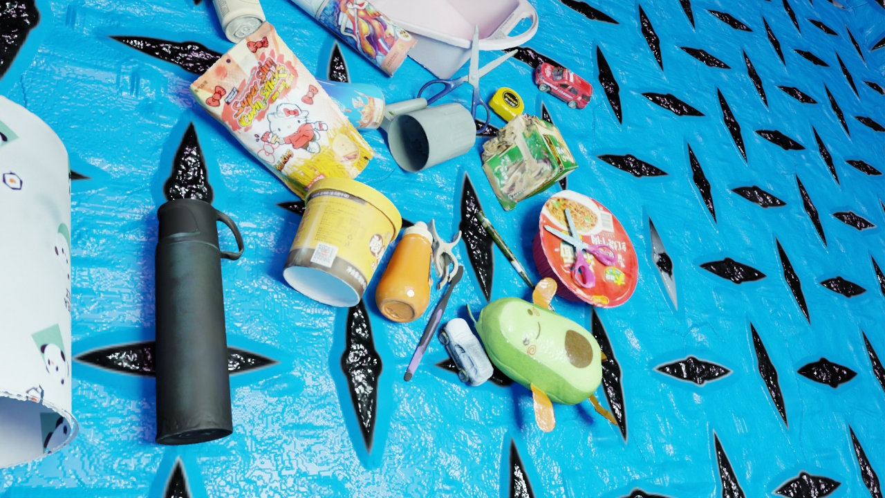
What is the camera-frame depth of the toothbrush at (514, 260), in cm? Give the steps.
Edge pixels: (475, 213), (554, 310)
Real size parallel to the image plane ≈ 18.5 cm
Apparent size = √((554 − 475)² + (310 − 213)²) = 125 px
Focal length ≈ 630 px
Distance from the camera = focal length × real size ÷ apparent size = 630 × 18.5 ÷ 125 = 93.2 cm
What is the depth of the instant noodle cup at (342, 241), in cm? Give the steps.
Edge pixels: (365, 184), (313, 299)
Real size parallel to the image plane ≈ 14.7 cm
Apparent size = √((365 − 313)² + (299 − 184)²) = 126 px
Distance from the camera = focal length × real size ÷ apparent size = 630 × 14.7 ÷ 126 = 73.5 cm
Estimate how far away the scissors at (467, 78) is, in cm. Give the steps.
Edge pixels: (476, 26), (428, 104)
Real size parallel to the image plane ≈ 14.1 cm
Apparent size = √((476 − 428)² + (104 − 26)²) = 92 px
Distance from the camera = focal length × real size ÷ apparent size = 630 × 14.1 ÷ 92 = 96.6 cm
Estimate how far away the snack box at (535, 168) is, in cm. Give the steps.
Edge pixels: (487, 178), (561, 135)
Real size parallel to the image plane ≈ 13.4 cm
Apparent size = √((561 − 487)² + (178 − 135)²) = 86 px
Distance from the camera = focal length × real size ÷ apparent size = 630 × 13.4 ÷ 86 = 98.2 cm
